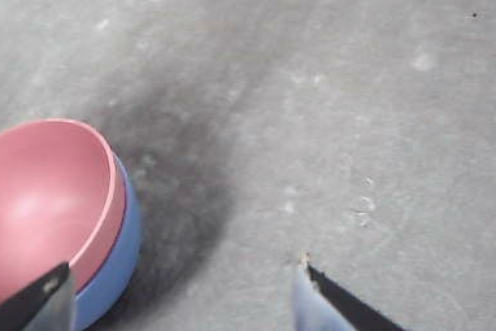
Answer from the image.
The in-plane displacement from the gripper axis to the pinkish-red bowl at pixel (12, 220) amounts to 128 mm to the left and 125 mm down.
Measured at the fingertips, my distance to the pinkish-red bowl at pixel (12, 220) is 332 mm.
